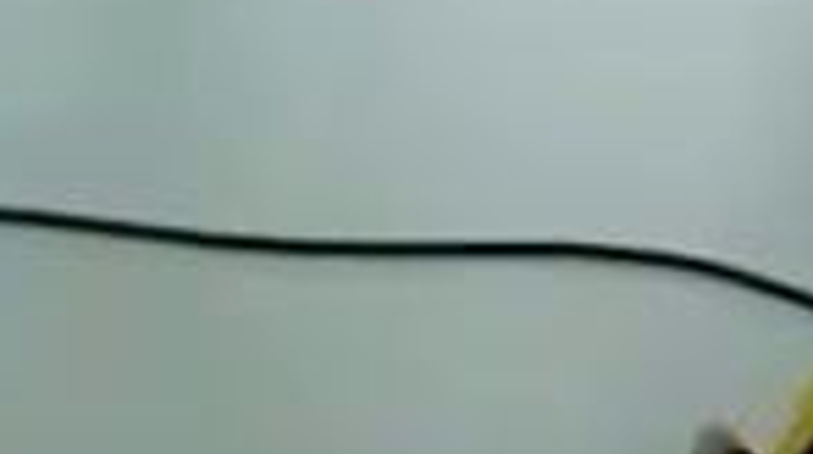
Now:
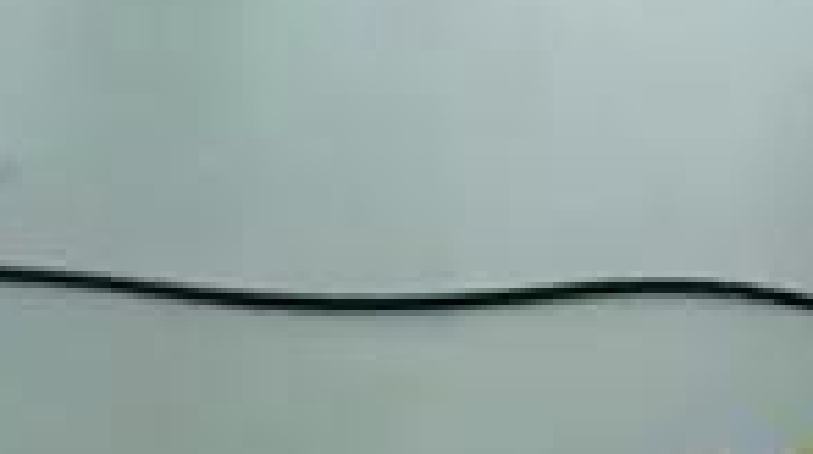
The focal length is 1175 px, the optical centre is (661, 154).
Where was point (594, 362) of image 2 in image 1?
[568, 310]
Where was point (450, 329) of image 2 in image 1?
[422, 274]
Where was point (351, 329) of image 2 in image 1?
[321, 273]
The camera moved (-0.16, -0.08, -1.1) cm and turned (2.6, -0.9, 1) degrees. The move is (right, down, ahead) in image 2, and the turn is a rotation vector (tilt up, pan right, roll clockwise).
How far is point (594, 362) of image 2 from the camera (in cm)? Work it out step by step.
Match in image 1: (568, 310)
Lens distortion: small
Without the rotation = (568, 310) rotated by (-2.6, 0.9, -1) degrees = (589, 366)
Parallax in x = 589 - 594 = -5 px, too small to triangulate
Depth ≈ 53.5 cm
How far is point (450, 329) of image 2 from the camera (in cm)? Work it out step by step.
Match in image 1: (422, 274)
Lens distortion: small
Without the rotation = (422, 274) rotated by (-2.6, 0.9, -1) degrees = (442, 332)
Parallax in x = 442 - 450 = -8 px, too small to triangulate
Depth ≈ 53.9 cm
